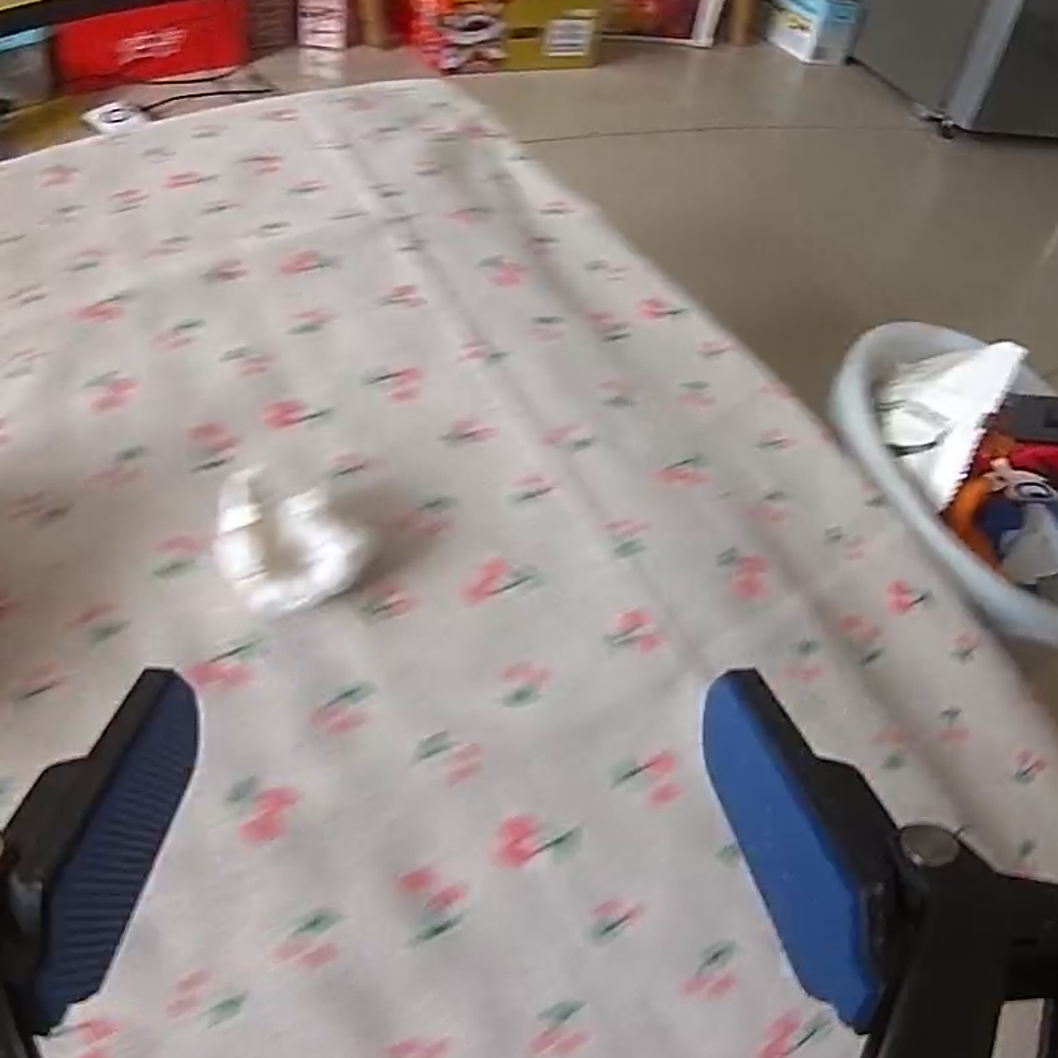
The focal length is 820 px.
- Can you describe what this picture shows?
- A gripper with two blue-padded jaws is held open over a pale cloth with a red and green print, where a white curved object lies, with a tub of items and some boxes on the floor beyond.
- Measured side to side, is the object at [290, 542] larger than 0.03m?
- Yes.
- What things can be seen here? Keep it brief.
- Printed cloth, white curved object, gripper jaws, filled tub, boxes, cable
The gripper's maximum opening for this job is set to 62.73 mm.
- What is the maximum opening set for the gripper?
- The maximum opening is set to 62.73 mm.
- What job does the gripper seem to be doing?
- It seems to be about to pick up the white object from the cloth, or to have just let it go.
